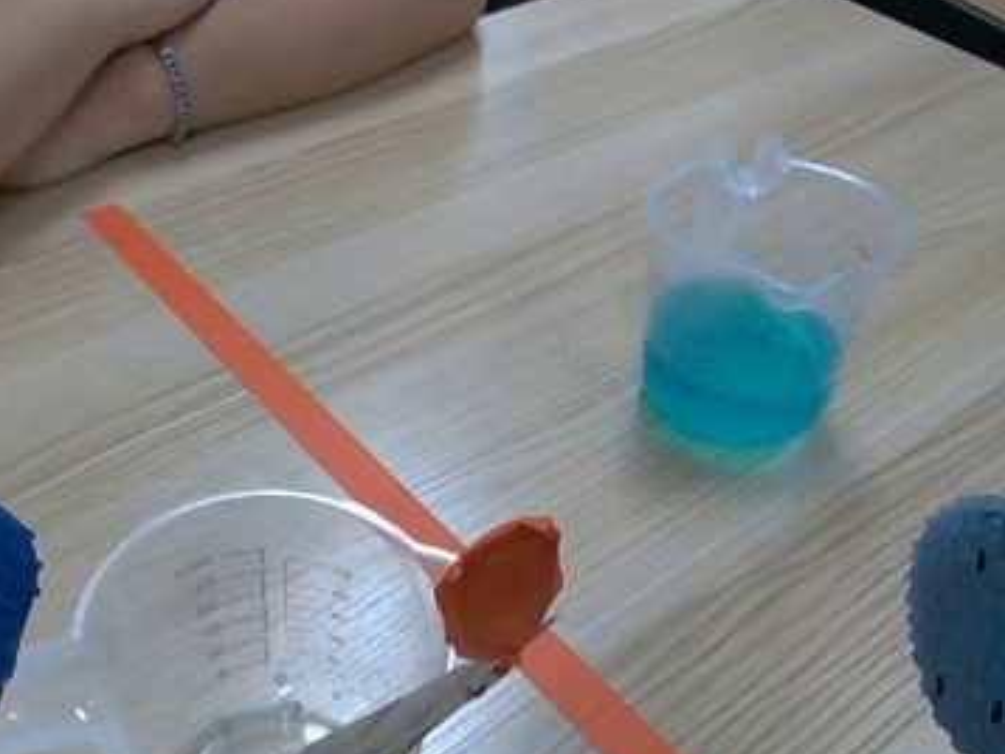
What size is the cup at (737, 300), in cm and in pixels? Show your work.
Physical size ~ 11.8 cm
Opposite edges: (672, 429), (809, 161)
Size in the image = sqrt((809 - 672)**2 + (429 - 161)**2) = 301 px
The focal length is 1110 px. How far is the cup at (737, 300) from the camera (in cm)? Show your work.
Depth = focal length * physical size / size in the image = 1110 * 11.8 / 301 = 43.5 cm
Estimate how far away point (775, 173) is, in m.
0.44
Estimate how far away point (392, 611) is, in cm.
29.4
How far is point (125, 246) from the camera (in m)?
0.52
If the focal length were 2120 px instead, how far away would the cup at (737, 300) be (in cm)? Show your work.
Depth = focal length * physical size / size in the image = 2120 * 11.8 / 301 = 83.1 cm
